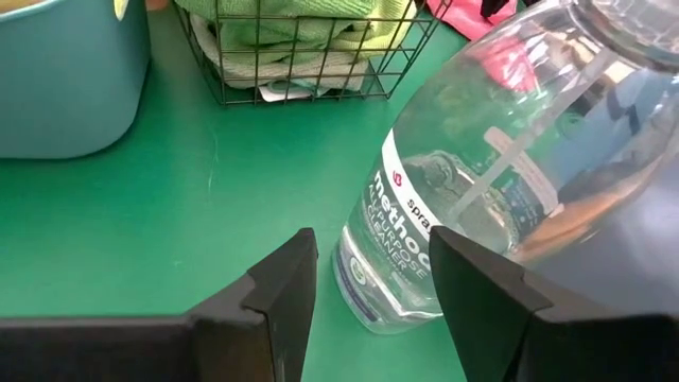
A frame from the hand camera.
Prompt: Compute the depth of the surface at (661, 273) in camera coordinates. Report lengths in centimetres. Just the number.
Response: 13.7

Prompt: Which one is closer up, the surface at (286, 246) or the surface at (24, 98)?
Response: surface at (286, 246)

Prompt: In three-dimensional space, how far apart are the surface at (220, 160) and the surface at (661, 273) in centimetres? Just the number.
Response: 26.3

